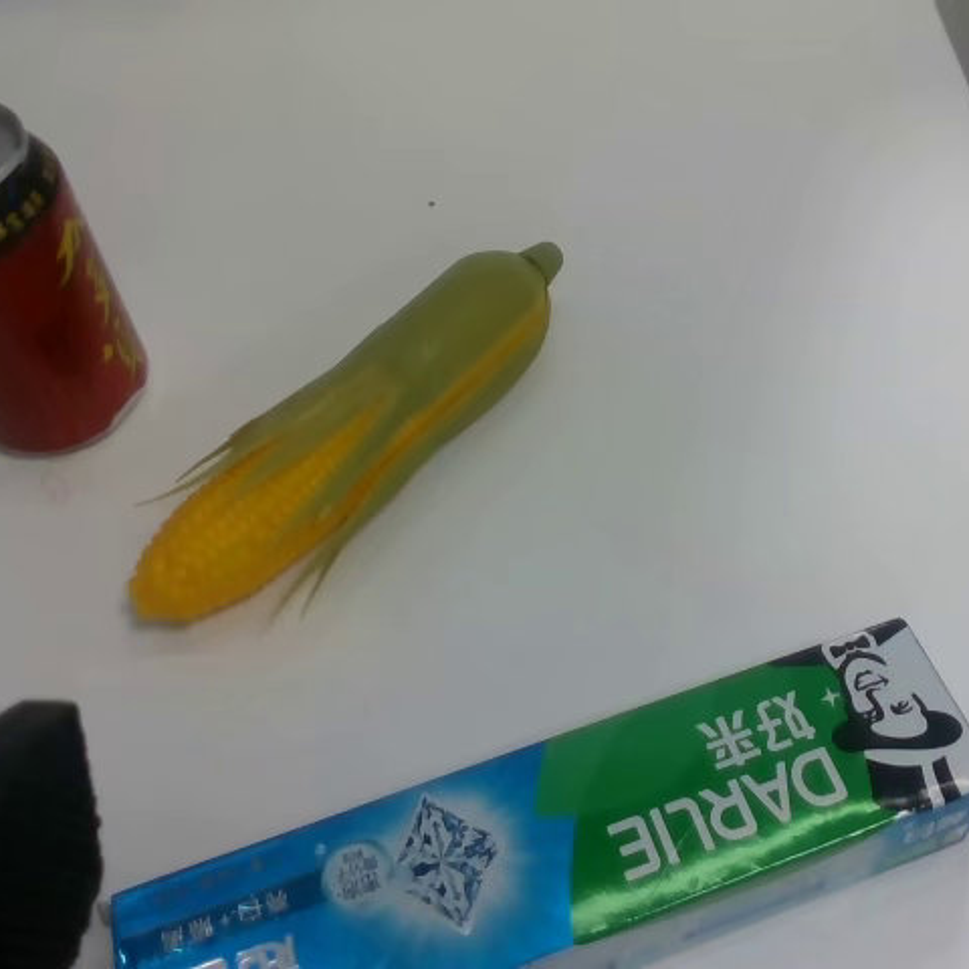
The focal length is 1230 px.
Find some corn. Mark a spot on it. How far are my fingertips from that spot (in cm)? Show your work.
Where the fingertips would meet: pixel (602, 791), depth ≈ 12.0 cm
Corn: pixel (340, 441), depth ≈ 41.9 cm
Forward = object depth − fingertip depth = 41.9 − 12.0 = 29.9 cm
Right of the fingertips ≈ -8.3 cm
Down from the fingertips ≈ -4.5 cm
Straight-line distance = √(forward² + right² + down²) = √(29.9² + (-8.3)² + (-4.5)²) = 31.4 cm
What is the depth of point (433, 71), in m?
0.623
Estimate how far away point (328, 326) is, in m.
0.512
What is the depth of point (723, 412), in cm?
48.8
